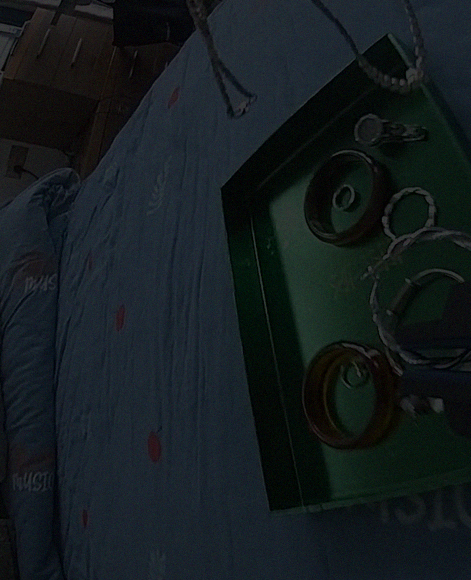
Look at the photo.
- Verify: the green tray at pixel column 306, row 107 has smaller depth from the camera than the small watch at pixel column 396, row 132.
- No.
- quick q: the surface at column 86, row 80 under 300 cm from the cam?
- Yes.
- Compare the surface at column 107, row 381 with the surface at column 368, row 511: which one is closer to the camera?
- The surface at column 368, row 511.
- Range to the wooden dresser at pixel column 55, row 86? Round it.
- 153 cm.
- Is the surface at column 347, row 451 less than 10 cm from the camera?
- No.
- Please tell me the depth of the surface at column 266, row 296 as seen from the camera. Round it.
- 38 cm.
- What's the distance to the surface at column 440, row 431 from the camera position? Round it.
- 23 cm.
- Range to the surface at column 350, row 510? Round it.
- 27 cm.
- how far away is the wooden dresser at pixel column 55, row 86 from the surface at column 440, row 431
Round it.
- 180 cm.
